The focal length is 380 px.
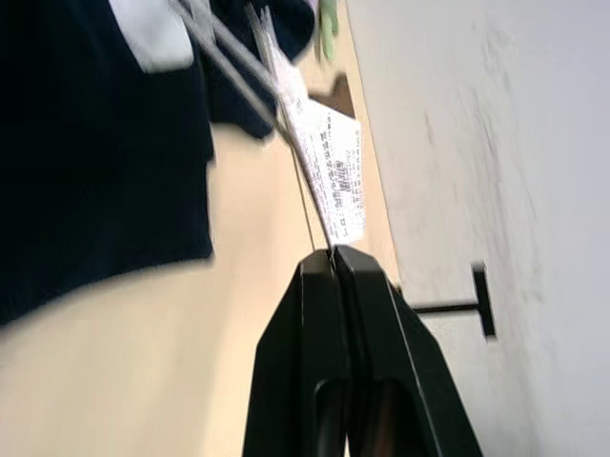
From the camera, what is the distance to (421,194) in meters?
0.659

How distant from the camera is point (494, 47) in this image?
548 millimetres

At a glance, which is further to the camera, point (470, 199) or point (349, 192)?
point (470, 199)

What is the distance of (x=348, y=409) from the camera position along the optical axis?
0.061m

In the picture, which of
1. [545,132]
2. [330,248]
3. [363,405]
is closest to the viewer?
[363,405]

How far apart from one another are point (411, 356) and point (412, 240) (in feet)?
2.130

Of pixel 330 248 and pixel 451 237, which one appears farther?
pixel 451 237

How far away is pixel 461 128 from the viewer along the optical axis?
0.609 m

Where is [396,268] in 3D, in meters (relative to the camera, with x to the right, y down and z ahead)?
(0.176, 0.075, 0.692)

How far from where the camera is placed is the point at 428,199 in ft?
2.147

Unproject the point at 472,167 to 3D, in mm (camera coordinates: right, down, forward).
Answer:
(283, -101, 615)

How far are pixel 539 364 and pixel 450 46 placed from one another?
57.1 cm

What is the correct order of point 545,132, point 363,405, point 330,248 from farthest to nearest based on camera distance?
1. point 545,132
2. point 330,248
3. point 363,405

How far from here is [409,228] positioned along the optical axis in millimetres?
679

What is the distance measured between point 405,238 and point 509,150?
220 millimetres

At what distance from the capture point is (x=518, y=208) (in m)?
0.605

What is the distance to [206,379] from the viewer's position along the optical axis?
189mm

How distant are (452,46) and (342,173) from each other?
0.570 meters

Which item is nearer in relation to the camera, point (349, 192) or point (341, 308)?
point (341, 308)

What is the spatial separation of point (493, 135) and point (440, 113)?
0.089m

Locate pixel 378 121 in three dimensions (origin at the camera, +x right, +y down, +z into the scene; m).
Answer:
(0.136, -0.185, 0.649)

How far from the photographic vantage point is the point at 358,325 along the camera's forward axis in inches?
2.58

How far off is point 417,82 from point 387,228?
24.9 cm
